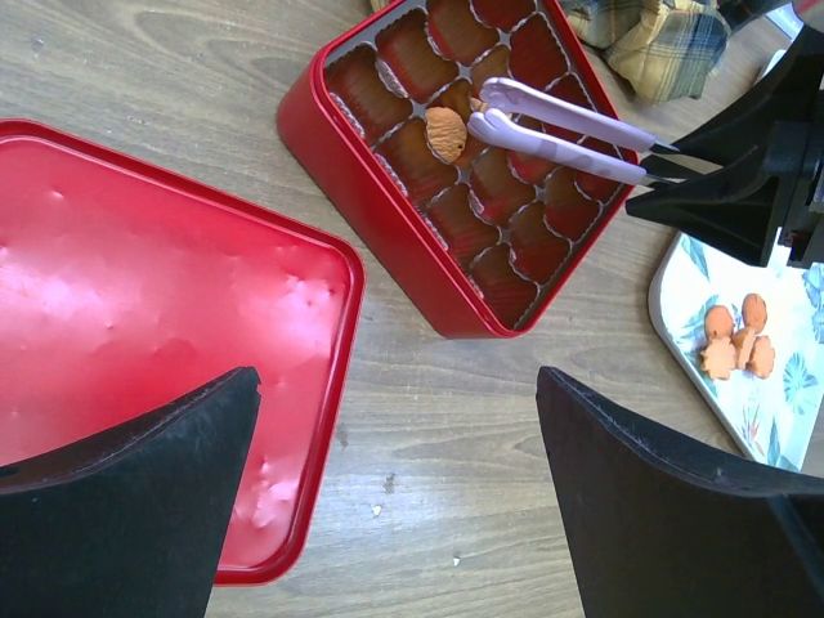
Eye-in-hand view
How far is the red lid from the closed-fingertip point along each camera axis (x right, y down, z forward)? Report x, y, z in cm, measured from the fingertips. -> (-12.1, -3.4, 9.2)
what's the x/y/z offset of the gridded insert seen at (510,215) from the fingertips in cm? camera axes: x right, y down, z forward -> (6.8, -8.4, 17.9)
